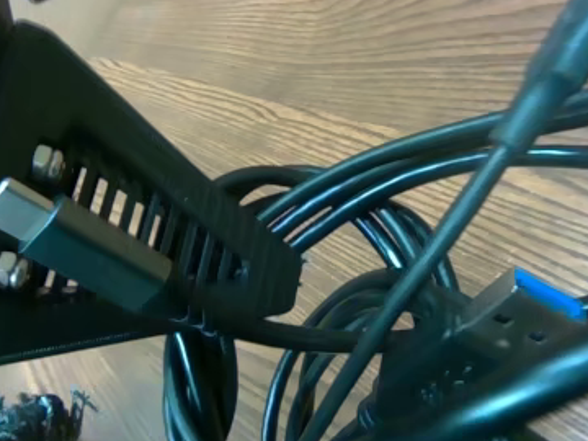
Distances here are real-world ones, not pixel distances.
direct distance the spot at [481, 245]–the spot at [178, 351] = 23 centimeters
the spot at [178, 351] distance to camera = 12 centimeters
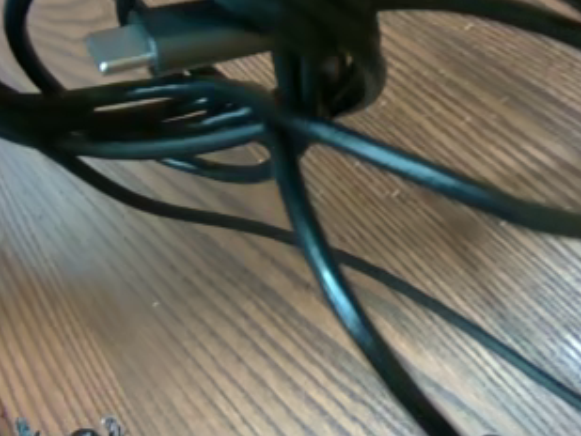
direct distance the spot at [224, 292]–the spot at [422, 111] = 11 centimeters
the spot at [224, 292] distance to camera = 27 centimeters
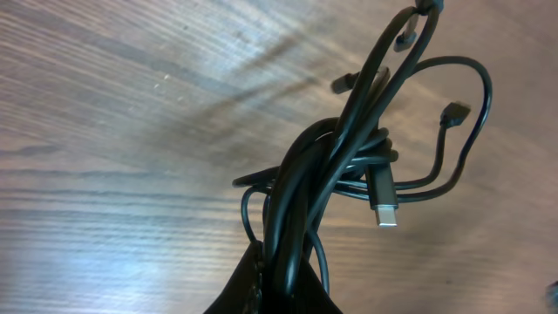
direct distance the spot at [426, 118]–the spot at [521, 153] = 18 centimeters
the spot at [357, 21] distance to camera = 27 centimeters
